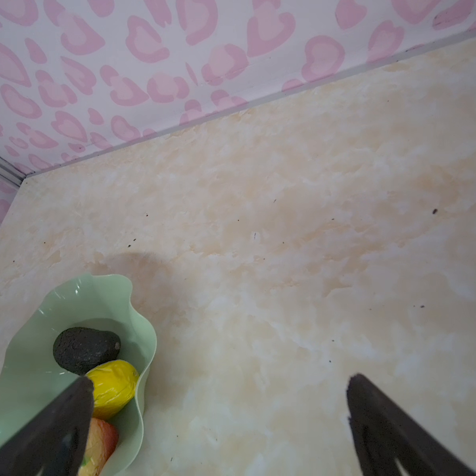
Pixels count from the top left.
Taking x to grow rightward, would the offset dx = x_centre - x_object for the avocado be negative or positive? Return JSON.
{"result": "positive"}

Would a gripper entering from the left border of the photo reach the avocado sooner than one entering from the right border? Return JSON.
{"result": "yes"}

